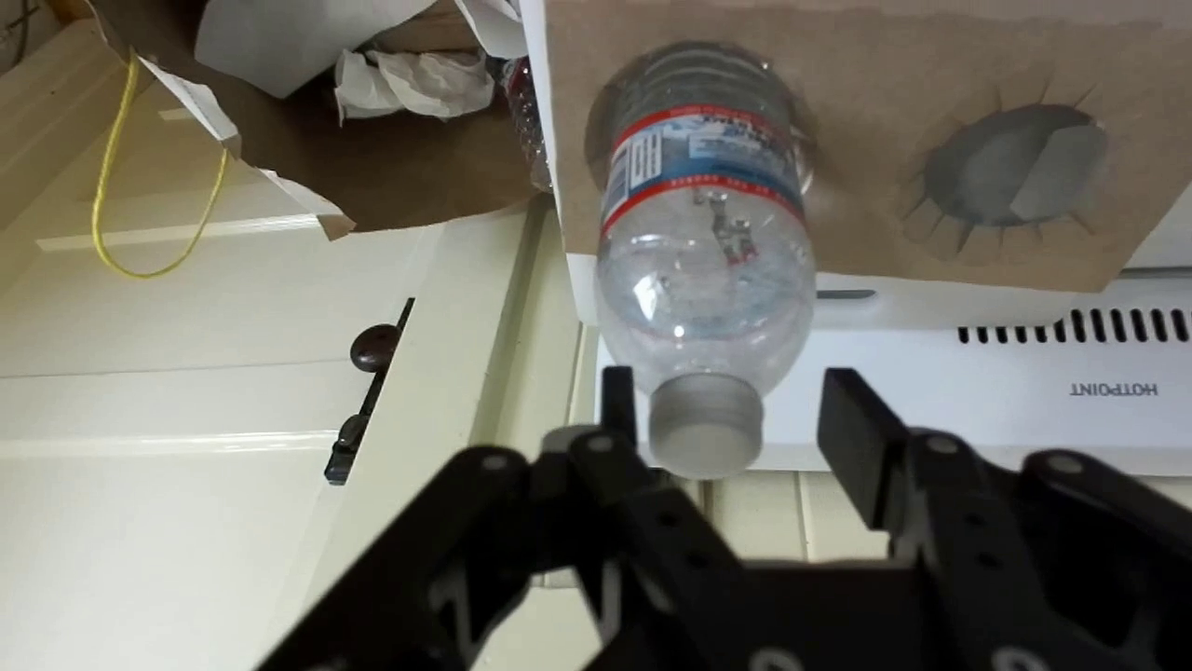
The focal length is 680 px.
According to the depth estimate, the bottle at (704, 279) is 6.7 inches from the camera.
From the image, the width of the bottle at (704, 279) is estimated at 2.3 inches.
